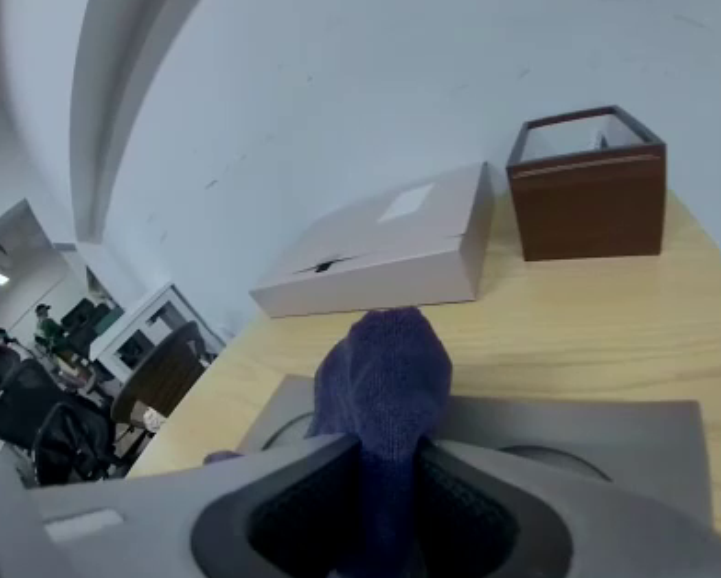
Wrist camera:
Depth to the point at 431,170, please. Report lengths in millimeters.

425 mm

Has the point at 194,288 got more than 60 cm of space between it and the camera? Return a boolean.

true

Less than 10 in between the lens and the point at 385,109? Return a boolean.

false

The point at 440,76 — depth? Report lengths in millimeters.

327 mm

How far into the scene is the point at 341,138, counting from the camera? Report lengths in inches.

18.3 in

